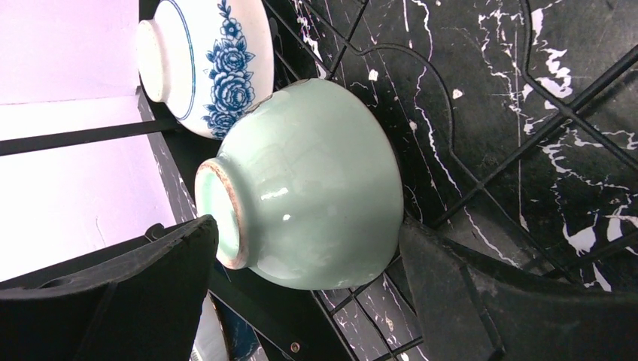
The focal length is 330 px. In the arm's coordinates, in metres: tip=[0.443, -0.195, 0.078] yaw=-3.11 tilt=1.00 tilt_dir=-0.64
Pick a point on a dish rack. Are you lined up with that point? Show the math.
Dish rack: pixel (299, 332)
Where the gripper would land, going straight down: (307, 222)
Offset right in the image ≈ -0.022 m
Offset up in the image ≈ -0.086 m
Image right, in the arm's axes = (cos(yaw), sin(yaw)) = (cos(-3.11), sin(-3.11)) = (-1.000, -0.032)
Image up, in the arm's axes = (-sin(yaw), cos(yaw)) = (0.032, -1.000)
Move = offset right × image right + offset up × image up = -0.022 × (-1.000, -0.032) + (-0.086) × (0.032, -1.000) = (0.019, 0.087) m
Target = tip + move = (0.443, -0.195) + (0.019, 0.087) = (0.462, -0.108) m
Length of the move = √(0.019² + 0.087²) = 0.089 m
Lined up (within 0.02 m)? 0.089 ≥ 0.02, so no
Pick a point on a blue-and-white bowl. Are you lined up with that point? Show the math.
Blue-and-white bowl: pixel (205, 43)
Where the gripper would land, going straight down: (307, 222)
Offset right in the image ≈ -0.086 m
Offset up in the image ≈ 0.081 m
Image right, in the arm's axes = (cos(yaw), sin(yaw)) = (cos(-3.11), sin(-3.11)) = (-1.000, -0.032)
Image up, in the arm's axes = (-sin(yaw), cos(yaw)) = (0.032, -1.000)
Move = offset right × image right + offset up × image up = -0.086 × (-1.000, -0.032) + 0.081 × (0.032, -1.000) = (0.089, -0.078) m
Target = tip + move = (0.443, -0.195) + (0.089, -0.078) = (0.532, -0.273) m
Length of the move = √(0.089² + (-0.078)²) = 0.118 m
Lined up (within 0.02 m)? 0.118 ≥ 0.02, so no
